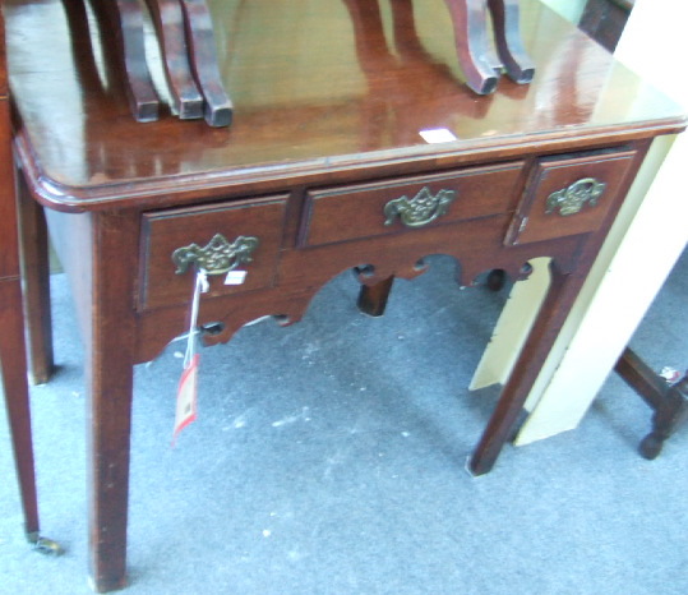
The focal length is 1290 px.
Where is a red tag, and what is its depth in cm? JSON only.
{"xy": [186, 397], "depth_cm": 185.0}
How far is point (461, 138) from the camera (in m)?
1.75
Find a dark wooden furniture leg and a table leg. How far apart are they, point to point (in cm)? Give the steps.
Dark wooden furniture leg: at (35, 284), depth ≈ 230.2 cm
Table leg: at (527, 368), depth ≈ 224.3 cm
Offset in the image plane ≈ 88.1 cm
Depth offset = 230.2 - 224.3 = 5.9 cm
Total distance = √(offset in the image plane² + depth offset²) = √(88.1² + 5.9²) = 88.3 cm
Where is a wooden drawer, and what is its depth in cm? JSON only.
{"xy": [407, 203], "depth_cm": 178.6}
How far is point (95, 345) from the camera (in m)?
1.73
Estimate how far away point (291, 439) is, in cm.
245.6
